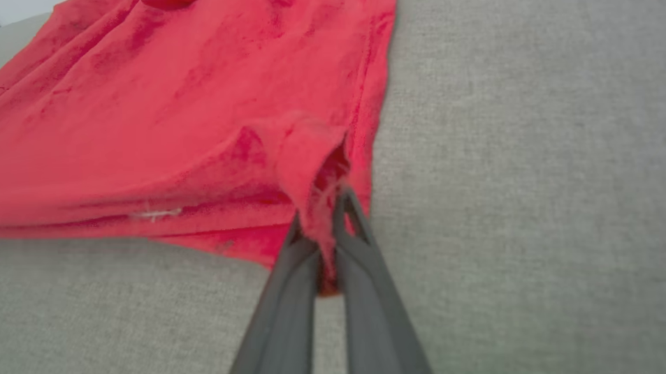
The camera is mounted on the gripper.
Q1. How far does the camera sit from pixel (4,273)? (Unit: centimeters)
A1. 18.2 cm

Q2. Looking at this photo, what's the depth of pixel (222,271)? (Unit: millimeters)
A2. 153 mm

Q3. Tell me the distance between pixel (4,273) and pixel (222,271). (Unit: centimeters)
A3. 13.8 cm

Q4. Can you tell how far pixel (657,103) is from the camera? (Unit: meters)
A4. 0.152 m

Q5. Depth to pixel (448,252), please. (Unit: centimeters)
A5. 13.6 cm

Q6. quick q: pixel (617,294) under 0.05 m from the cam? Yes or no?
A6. no

